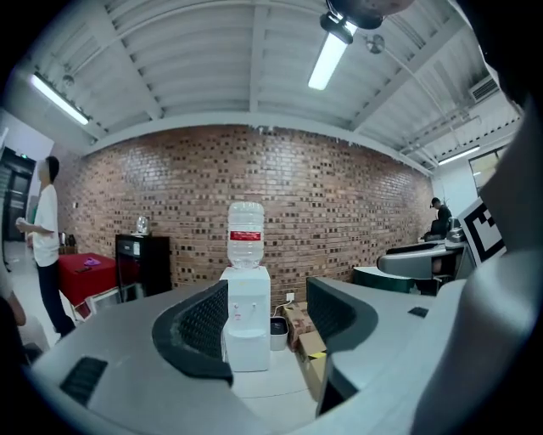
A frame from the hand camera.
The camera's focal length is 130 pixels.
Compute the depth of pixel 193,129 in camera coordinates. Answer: roughly 1.29 m
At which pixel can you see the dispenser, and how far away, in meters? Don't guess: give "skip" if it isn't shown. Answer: 245,326, 0.66 m
